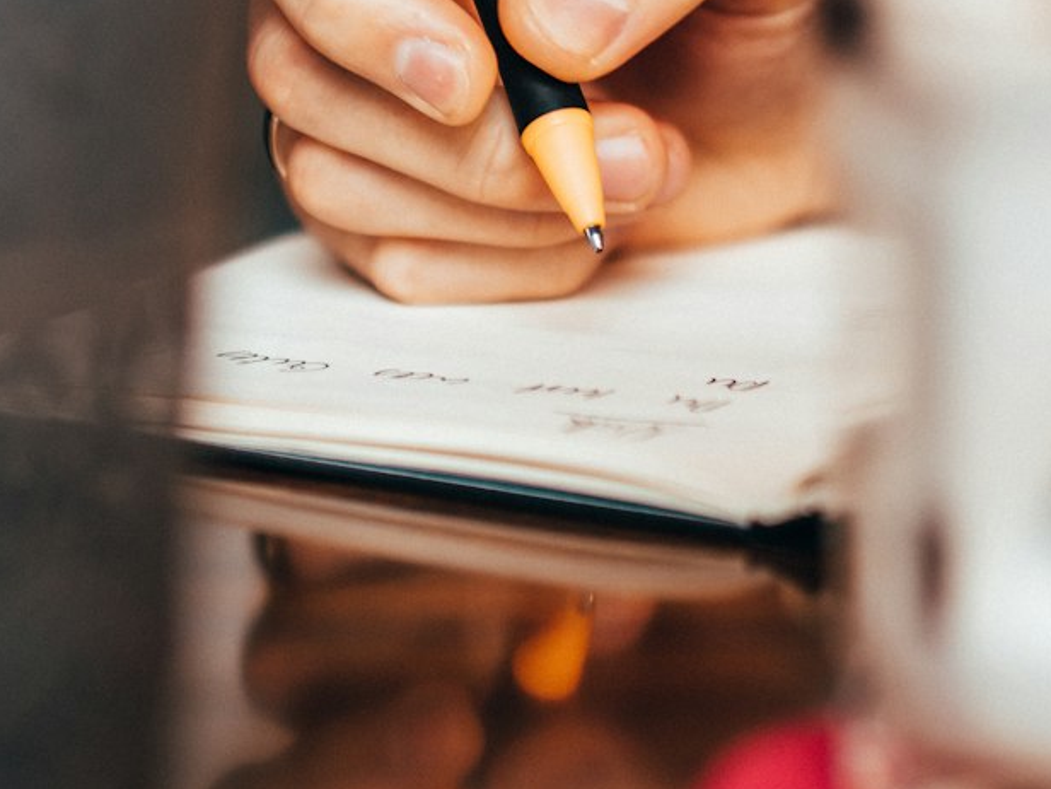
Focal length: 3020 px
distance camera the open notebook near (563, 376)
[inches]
17.5 inches
